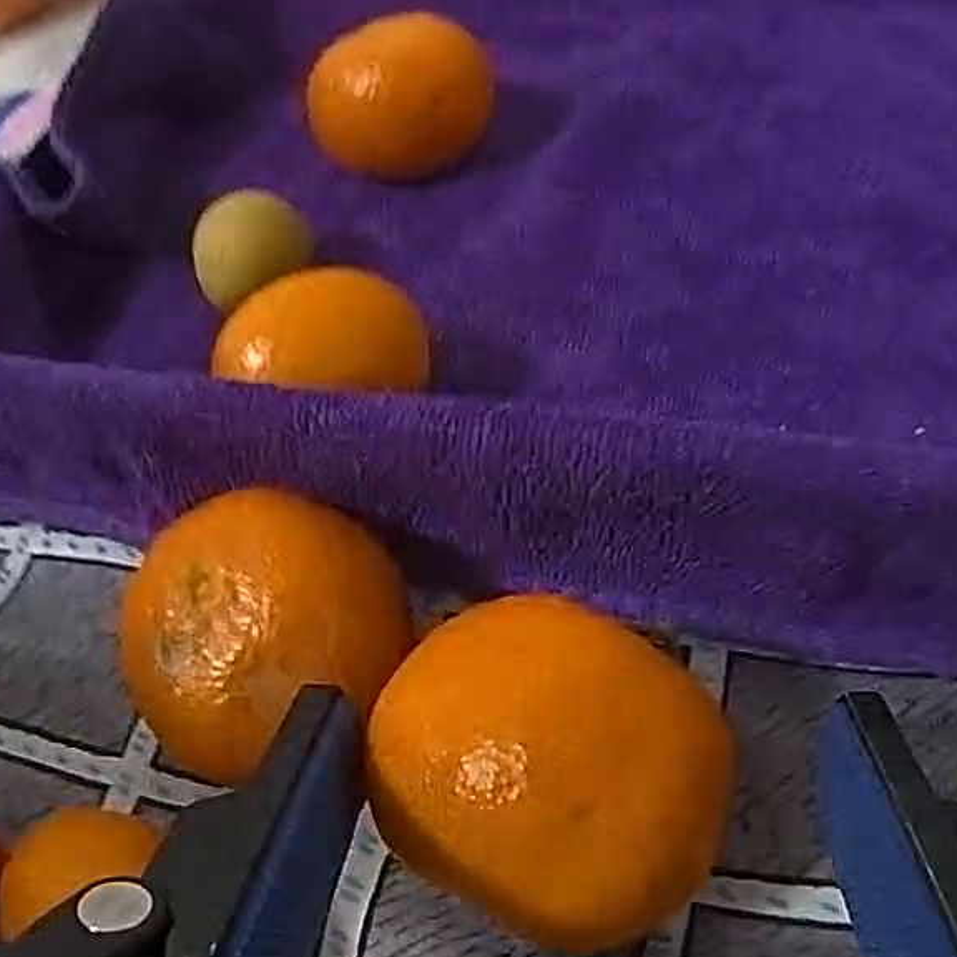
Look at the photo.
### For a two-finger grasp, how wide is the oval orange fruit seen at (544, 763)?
0.041 m

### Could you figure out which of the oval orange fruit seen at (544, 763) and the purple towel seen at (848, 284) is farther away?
The purple towel

